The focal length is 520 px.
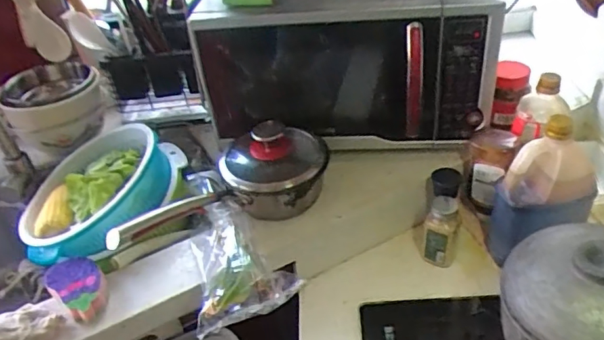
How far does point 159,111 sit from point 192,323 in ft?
1.538

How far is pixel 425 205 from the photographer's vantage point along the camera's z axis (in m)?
0.902

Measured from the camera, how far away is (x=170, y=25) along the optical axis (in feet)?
3.496

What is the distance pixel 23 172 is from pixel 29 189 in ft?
0.213

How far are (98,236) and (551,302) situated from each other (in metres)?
0.639

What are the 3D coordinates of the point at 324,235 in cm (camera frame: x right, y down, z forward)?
(3.8, 11.0, 87.0)

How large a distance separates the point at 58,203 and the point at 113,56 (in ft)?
1.007

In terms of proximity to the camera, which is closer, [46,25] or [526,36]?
[46,25]

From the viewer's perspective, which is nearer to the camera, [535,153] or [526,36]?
[535,153]

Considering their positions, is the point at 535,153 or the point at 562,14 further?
the point at 562,14

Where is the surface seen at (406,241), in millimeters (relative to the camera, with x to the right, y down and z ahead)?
(181, 124, 904)

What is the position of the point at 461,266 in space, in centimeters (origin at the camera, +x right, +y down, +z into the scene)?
(27.3, 16.5, 89.3)

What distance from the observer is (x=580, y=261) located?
21.07 inches

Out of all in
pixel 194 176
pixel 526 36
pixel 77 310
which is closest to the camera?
pixel 77 310

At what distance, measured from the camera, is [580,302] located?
0.517m

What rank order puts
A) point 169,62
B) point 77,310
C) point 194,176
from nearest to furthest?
point 77,310
point 194,176
point 169,62

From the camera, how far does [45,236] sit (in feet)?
2.718

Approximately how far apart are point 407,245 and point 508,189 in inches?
7.73

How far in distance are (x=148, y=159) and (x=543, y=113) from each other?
0.661 meters

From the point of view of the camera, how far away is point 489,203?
35.24 inches

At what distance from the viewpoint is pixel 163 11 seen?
103.8 cm

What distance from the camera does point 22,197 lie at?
3.249 feet

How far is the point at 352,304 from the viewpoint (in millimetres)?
829
